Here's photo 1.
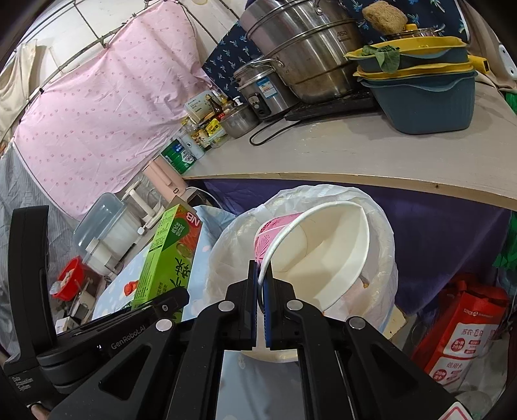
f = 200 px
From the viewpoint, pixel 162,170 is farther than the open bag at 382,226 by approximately 700 mm.
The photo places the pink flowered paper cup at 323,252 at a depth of 149 mm.
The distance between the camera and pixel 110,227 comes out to 769 mm.
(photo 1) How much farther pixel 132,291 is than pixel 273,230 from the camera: 273 mm.
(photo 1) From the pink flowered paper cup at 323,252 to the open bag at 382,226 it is 83 mm.
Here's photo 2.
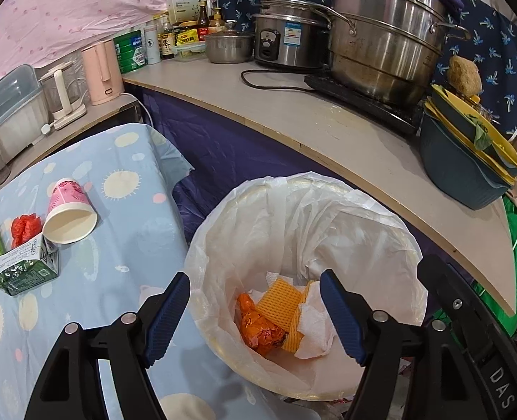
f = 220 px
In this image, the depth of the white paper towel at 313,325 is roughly 284 mm.
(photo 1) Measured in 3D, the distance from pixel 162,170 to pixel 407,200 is 966 mm.
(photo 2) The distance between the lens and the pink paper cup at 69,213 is 200 mm.
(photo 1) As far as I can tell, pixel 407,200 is 249 mm from the camera.
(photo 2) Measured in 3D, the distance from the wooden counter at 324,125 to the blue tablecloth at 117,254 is 376 mm.
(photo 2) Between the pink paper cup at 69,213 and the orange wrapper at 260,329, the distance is 318 mm.
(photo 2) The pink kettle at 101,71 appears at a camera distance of 500 mm.
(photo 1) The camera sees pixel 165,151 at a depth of 984 mm.
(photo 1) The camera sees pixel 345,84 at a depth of 361 mm.
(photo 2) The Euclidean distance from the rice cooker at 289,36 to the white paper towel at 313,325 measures 705 mm.
